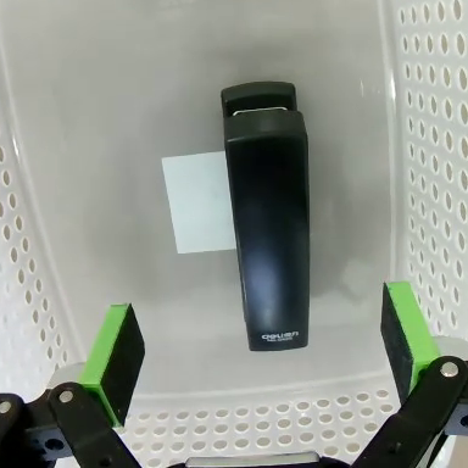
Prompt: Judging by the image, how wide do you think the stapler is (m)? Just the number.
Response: 0.028

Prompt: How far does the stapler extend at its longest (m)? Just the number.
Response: 0.119

